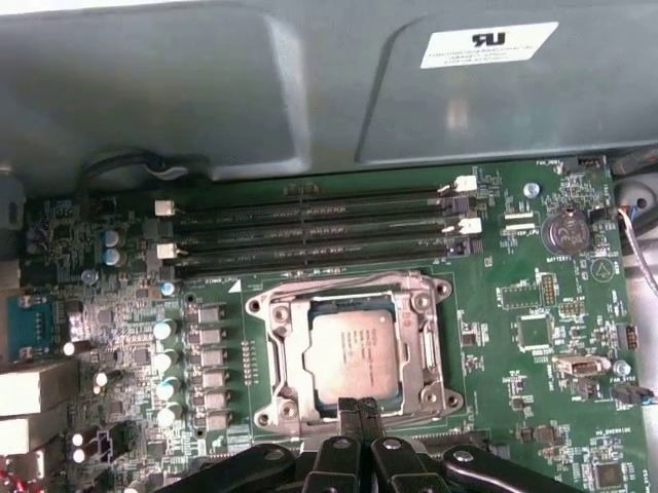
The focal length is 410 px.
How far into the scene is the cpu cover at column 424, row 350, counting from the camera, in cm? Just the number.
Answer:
19.8
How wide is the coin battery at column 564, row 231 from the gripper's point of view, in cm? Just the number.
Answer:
2.3
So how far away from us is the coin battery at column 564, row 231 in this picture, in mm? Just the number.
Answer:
203
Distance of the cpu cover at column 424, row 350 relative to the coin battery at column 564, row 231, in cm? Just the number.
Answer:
9.3
